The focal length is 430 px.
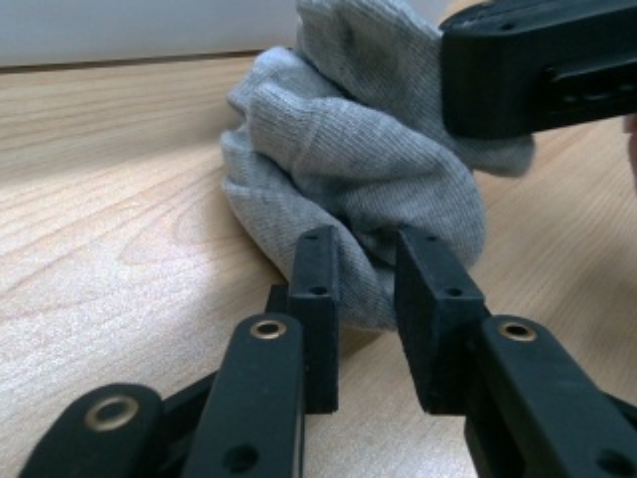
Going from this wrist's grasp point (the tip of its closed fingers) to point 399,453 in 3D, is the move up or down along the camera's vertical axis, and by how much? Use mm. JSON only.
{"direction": "down", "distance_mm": 46}

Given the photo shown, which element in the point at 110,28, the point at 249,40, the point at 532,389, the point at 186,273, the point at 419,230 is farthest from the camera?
the point at 249,40

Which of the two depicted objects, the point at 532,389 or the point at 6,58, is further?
the point at 6,58

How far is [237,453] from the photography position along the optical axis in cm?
4.6

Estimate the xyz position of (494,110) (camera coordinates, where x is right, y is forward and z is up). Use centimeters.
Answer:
(3.6, 8.7, 2.6)

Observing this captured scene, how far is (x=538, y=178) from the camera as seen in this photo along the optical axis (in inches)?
8.40

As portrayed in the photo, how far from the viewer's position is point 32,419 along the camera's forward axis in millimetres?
87

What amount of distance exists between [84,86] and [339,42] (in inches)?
3.79

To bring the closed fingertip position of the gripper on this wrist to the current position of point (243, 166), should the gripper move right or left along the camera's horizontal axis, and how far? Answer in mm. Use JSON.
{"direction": "left", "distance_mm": 29}

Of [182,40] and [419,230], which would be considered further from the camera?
[182,40]

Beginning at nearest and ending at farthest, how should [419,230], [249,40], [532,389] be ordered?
[532,389] → [419,230] → [249,40]

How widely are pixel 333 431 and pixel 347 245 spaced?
4.7 centimetres

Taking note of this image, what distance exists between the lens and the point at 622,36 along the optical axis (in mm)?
78

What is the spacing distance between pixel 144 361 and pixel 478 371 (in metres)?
0.074

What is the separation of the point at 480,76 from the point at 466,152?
0.021 meters

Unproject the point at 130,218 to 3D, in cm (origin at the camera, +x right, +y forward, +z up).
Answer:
(-5.2, 12.1, 0.6)

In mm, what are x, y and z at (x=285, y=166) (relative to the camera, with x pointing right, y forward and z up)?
(-8, 102, 17)

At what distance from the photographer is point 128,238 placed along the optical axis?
0.117 m

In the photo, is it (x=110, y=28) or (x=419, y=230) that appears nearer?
(x=419, y=230)

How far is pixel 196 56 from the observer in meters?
0.173

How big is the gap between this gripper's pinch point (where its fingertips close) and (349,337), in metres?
0.023

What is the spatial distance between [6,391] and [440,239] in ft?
0.307

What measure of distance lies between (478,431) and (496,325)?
0.017 m

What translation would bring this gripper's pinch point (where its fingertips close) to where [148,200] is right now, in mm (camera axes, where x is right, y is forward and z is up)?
(-61, 13, 19)

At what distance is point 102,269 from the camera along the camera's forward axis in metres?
0.109

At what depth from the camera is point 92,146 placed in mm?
130

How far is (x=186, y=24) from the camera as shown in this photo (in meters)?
0.154
